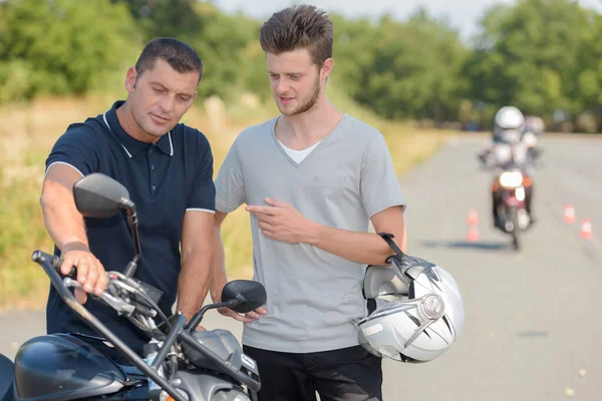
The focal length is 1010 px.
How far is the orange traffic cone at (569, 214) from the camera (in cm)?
1623.4
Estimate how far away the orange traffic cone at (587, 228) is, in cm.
1494.5
